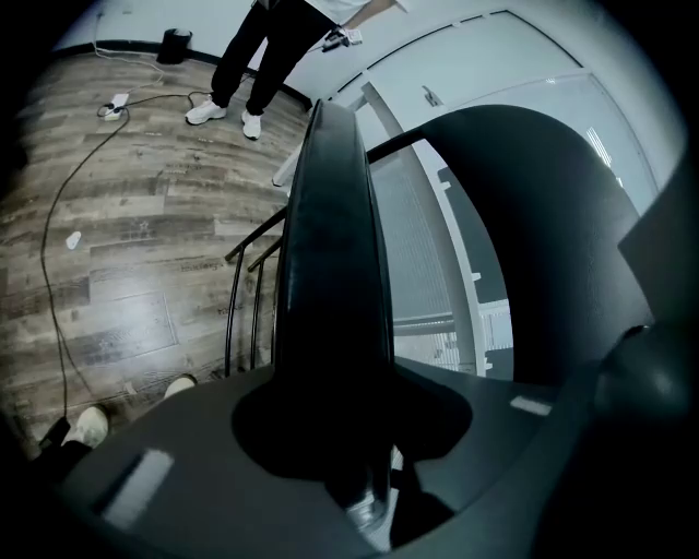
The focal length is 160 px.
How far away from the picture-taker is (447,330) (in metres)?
0.825

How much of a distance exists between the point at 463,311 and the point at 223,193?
3.484ft

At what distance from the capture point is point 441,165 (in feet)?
2.508

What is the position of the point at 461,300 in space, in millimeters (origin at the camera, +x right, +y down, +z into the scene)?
(296, 61, 376)

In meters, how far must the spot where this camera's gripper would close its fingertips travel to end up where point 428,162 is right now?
0.483

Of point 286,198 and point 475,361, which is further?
point 286,198

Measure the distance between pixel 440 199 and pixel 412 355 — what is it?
107.1 centimetres

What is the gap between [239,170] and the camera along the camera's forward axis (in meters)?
0.708

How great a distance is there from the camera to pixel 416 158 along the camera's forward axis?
373 mm

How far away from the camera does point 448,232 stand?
1.193 feet

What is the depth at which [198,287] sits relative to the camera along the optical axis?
50.1cm

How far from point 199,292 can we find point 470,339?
91.4 centimetres

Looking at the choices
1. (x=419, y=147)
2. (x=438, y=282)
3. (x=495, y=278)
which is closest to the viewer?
(x=419, y=147)

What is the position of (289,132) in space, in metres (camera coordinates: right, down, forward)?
(-0.477, -1.206, 1.059)

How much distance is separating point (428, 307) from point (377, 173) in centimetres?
97.8

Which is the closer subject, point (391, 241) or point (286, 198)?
point (286, 198)

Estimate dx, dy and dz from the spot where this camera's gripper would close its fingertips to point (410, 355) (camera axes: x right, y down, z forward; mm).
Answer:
(447, 514, 979)

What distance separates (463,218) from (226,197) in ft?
3.995

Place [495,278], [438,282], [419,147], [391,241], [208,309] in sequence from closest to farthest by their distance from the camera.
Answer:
[419,147] < [208,309] < [495,278] < [438,282] < [391,241]

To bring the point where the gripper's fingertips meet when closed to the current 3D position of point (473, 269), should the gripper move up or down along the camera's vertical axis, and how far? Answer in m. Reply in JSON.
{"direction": "up", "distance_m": 0.099}

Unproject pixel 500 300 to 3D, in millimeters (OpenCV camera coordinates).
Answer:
(827, 126, 694)

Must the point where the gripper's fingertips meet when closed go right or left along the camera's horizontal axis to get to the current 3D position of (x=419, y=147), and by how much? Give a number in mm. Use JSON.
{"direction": "right", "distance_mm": 190}

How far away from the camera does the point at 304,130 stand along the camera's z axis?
1203 millimetres

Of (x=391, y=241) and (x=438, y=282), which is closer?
(x=438, y=282)

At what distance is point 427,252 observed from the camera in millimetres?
940

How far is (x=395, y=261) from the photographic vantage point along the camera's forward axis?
3.595ft

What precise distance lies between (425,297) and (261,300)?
94.2 centimetres
